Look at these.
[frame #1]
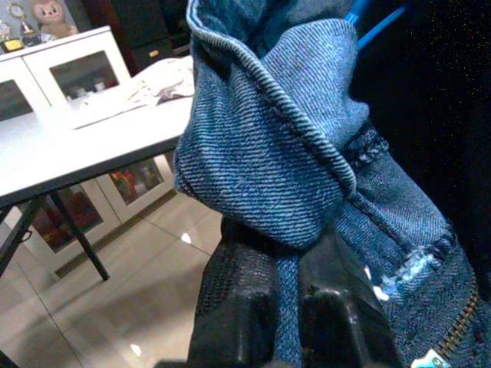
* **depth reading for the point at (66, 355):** 0.980 m.
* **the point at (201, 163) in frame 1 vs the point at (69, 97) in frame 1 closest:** The point at (201, 163) in frame 1.
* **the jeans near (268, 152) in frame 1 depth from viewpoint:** 0.065 m.
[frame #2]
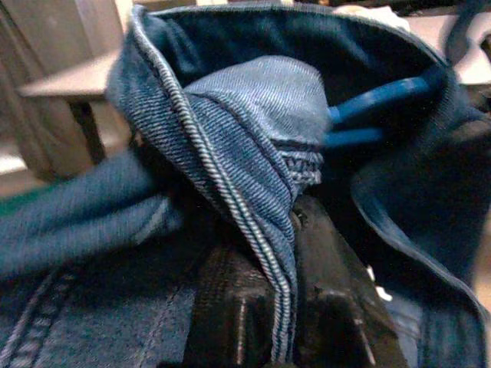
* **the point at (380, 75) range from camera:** 0.094 m.
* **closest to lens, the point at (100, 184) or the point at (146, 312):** The point at (100, 184).
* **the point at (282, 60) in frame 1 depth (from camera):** 0.075 m.
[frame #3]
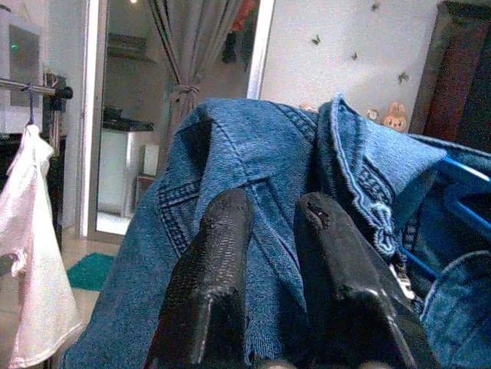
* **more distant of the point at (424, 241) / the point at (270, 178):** The point at (424, 241).
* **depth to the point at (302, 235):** 0.086 m.
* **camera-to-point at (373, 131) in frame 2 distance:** 0.103 m.
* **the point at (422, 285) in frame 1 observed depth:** 0.094 m.
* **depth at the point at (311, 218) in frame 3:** 0.080 m.
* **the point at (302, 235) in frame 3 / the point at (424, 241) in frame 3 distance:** 0.109 m.
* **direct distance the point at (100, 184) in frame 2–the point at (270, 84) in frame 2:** 0.048 m.
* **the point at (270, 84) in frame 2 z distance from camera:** 0.081 m.
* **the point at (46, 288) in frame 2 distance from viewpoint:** 0.088 m.
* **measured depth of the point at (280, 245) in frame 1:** 0.068 m.
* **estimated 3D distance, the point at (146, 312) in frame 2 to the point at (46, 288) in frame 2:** 0.029 m.
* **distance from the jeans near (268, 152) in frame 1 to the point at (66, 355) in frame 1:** 1.212 m.
